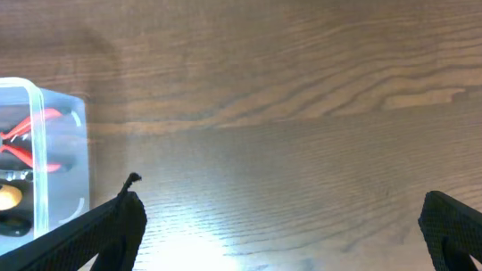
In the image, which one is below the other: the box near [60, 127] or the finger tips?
The finger tips

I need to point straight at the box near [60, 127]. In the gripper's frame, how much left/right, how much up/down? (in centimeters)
Left 28 centimetres and down 10 centimetres

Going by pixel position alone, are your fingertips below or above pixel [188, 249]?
Above

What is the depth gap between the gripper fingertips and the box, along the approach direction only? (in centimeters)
24 centimetres

